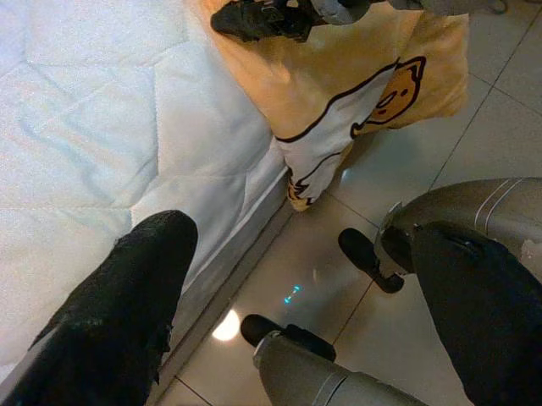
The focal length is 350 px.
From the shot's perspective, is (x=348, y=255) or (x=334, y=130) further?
(x=348, y=255)

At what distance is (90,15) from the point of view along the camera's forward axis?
0.257 meters

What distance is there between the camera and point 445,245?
85 mm

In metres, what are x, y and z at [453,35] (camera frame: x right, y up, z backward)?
(0.191, 0.185, -0.366)

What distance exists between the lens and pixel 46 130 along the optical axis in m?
0.238

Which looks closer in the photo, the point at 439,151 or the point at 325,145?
the point at 325,145

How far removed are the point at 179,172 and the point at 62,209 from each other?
83 millimetres

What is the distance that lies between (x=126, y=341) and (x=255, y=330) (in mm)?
675

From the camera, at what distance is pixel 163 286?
78 millimetres

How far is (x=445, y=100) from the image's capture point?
460 mm

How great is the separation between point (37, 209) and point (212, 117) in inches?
5.38

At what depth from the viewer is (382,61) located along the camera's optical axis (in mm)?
335

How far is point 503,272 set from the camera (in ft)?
0.230

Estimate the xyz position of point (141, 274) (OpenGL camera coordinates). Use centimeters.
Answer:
(-2.7, -1.4, -6.9)

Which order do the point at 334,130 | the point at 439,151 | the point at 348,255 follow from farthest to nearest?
the point at 439,151 > the point at 348,255 > the point at 334,130

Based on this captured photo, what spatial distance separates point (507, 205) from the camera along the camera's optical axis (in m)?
0.309

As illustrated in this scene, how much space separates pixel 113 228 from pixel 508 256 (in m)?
0.237

